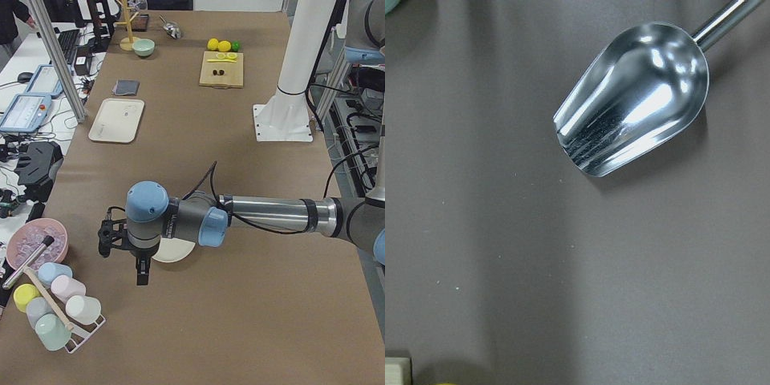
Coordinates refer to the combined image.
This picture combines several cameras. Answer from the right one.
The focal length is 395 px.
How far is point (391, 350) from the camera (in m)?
0.383
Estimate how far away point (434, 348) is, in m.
0.381
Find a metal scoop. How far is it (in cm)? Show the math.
Location: (635, 94)
Edges: (618, 36), (700, 111)
Size in the image = sqrt((700 - 618)^2 + (111 - 36)^2) = 111 px
True size ≈ 9.4 cm
Distance from the camera = focal length * true size / size in the image = 395 * 9.4 / 111 = 33.5 cm
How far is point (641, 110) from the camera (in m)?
0.339
